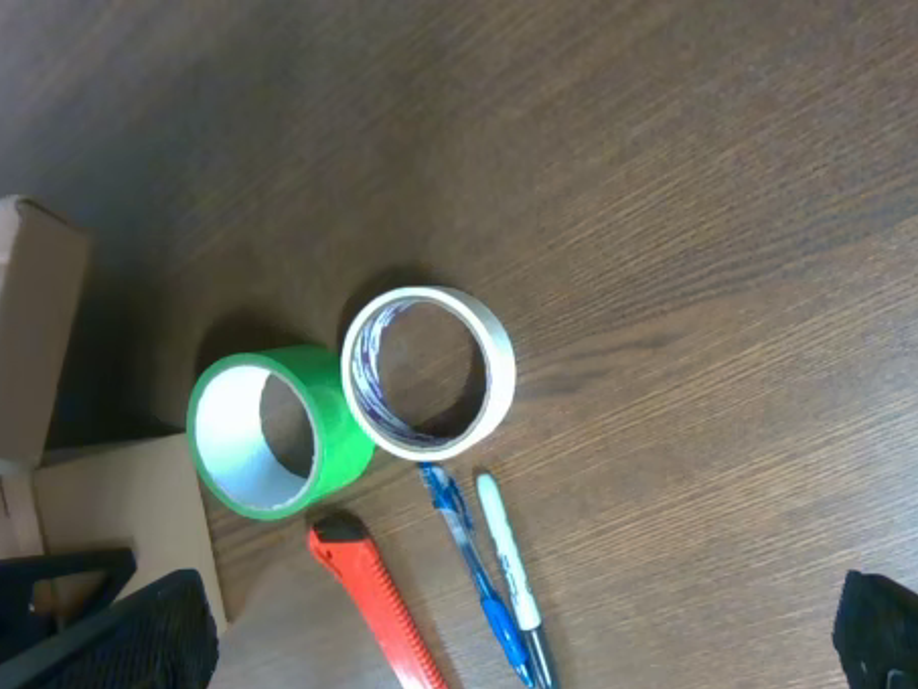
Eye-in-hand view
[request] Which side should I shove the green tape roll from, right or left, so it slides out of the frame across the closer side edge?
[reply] right
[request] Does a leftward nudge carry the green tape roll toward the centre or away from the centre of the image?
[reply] away from the centre
